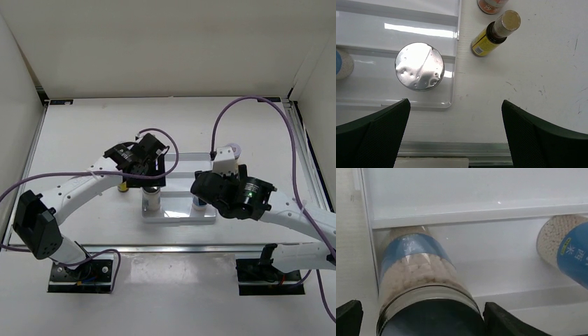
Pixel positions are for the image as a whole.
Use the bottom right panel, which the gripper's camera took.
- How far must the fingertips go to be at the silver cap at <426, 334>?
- 2.6 centimetres
